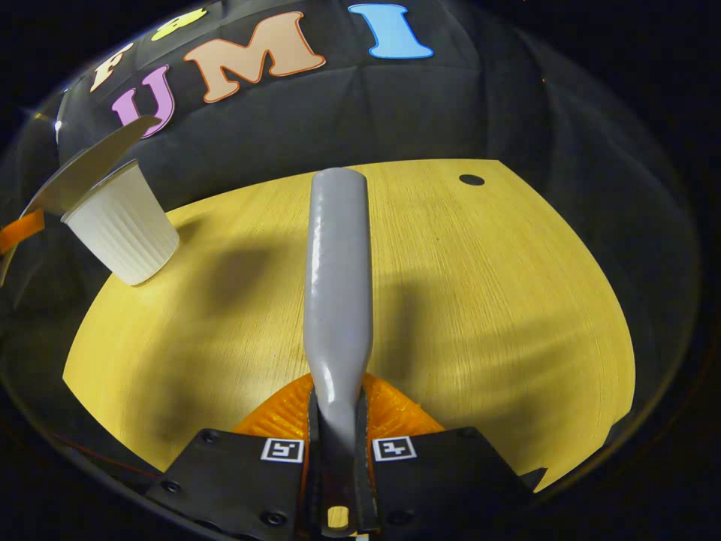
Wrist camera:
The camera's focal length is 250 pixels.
nearer the camera? the broom at pixel 336,278 or the point at 363,113
Tell me briefly.
=> The broom at pixel 336,278, it seems.
I want to know how far the point at 361,394 is from the camera. Answer in cm. Tell me briefly.
=> Approximately 9.8 cm.
closer one? the point at 486,407 / the point at 330,304
Tell me briefly.
=> Going with the point at 330,304.
